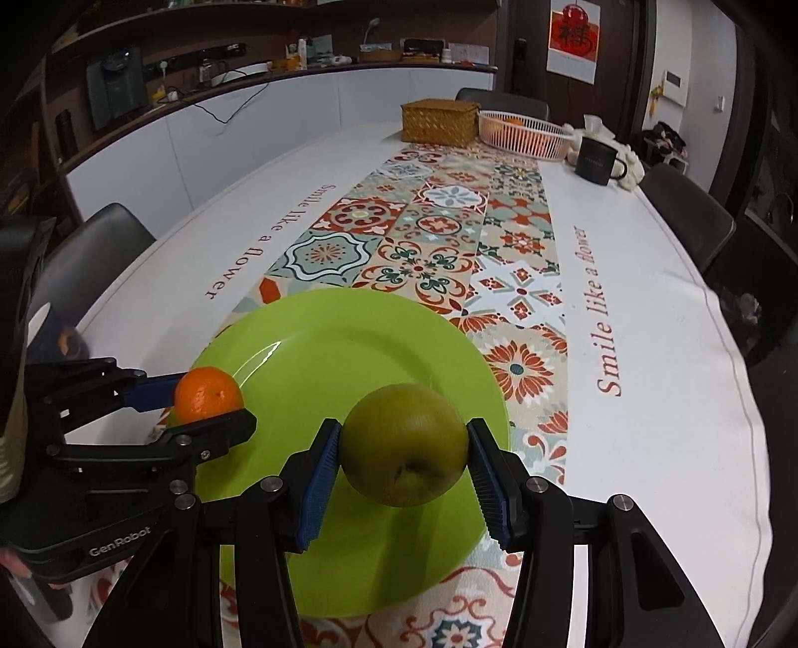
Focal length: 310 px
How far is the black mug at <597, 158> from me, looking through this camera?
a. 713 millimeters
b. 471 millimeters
b. 471 millimeters

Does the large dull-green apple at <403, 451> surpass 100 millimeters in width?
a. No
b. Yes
a. No

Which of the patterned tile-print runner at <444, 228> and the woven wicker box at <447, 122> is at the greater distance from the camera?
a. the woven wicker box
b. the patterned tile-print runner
a. the woven wicker box

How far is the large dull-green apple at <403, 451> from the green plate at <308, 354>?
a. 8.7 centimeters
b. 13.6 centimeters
b. 13.6 centimeters

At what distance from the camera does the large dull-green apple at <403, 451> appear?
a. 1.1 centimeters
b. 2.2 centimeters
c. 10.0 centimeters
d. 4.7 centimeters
c. 10.0 centimeters

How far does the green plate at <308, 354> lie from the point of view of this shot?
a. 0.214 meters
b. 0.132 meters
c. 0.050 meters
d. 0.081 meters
a. 0.214 meters

